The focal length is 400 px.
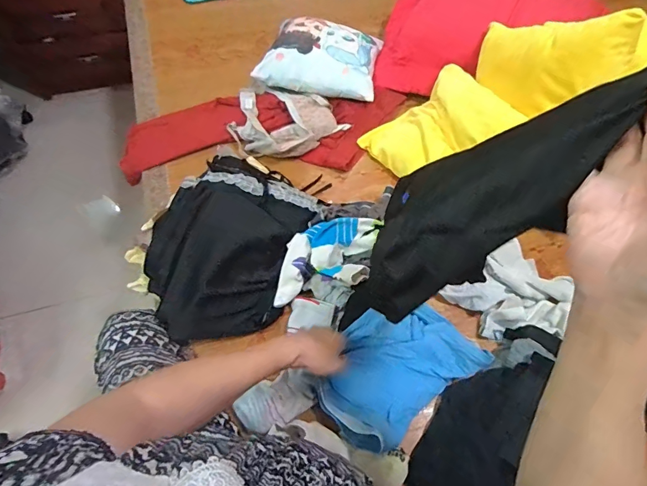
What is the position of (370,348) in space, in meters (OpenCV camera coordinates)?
(0.082, 0.182, 0.690)

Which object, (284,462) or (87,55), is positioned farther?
(87,55)

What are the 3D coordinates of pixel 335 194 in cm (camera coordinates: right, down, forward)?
(2.9, -11.1, 91.5)

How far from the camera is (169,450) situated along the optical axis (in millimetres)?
331

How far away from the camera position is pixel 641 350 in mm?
279

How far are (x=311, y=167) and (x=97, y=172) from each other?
1088mm

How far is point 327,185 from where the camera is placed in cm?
92.2

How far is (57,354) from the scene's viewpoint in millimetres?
1109

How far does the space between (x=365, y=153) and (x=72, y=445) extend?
0.807 metres

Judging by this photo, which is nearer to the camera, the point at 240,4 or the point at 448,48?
the point at 448,48

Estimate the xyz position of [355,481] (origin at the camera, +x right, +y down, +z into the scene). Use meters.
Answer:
(0.033, 0.246, 0.412)

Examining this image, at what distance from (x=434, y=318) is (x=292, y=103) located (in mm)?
600

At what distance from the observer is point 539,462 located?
33.0cm

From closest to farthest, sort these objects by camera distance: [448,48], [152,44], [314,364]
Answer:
1. [314,364]
2. [448,48]
3. [152,44]

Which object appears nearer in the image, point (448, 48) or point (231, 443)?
point (231, 443)

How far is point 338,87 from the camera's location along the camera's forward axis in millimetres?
994

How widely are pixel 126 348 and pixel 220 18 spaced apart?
1.040 metres

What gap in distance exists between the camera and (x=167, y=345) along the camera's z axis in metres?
0.669

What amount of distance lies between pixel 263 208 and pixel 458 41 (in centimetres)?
67.3

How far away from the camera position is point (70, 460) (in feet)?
0.914

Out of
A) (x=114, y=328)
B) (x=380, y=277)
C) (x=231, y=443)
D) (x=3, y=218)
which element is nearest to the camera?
(x=231, y=443)

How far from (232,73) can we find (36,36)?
73.7 cm

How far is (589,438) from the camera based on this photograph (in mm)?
295
